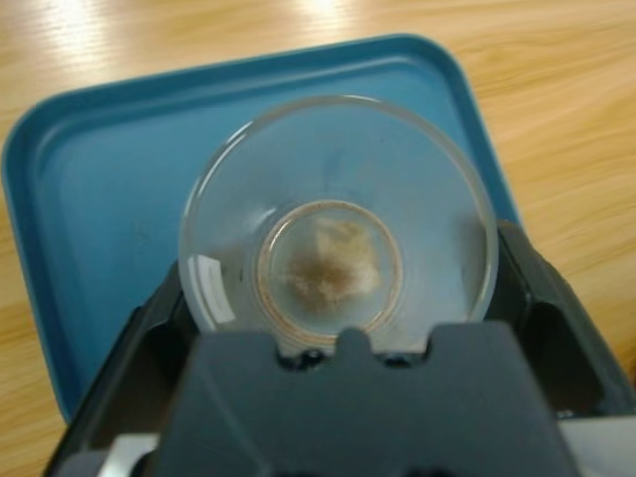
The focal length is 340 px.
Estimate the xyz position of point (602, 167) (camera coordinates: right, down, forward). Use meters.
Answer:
(0.189, -0.047, 0.219)

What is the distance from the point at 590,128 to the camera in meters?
0.224

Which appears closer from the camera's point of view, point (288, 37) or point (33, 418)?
point (33, 418)

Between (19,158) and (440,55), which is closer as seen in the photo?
(19,158)

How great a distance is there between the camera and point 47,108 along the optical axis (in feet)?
0.561

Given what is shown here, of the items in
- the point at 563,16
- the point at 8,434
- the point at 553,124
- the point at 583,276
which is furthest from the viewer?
the point at 563,16

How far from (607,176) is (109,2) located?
1.034ft

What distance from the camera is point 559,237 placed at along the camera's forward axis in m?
0.204

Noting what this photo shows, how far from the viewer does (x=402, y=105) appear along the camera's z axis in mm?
206

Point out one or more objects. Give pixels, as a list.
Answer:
- coffee (331, 266)

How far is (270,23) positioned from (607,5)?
0.254 meters

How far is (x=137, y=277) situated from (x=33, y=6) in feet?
0.512

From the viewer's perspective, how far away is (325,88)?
201 millimetres

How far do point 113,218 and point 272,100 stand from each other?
0.101 meters

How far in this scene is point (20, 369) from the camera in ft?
0.509

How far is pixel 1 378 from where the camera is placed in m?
0.153

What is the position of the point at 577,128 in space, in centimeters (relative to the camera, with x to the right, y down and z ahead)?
(17.3, -7.4, 22.2)

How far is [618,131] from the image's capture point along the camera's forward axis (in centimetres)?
22.7
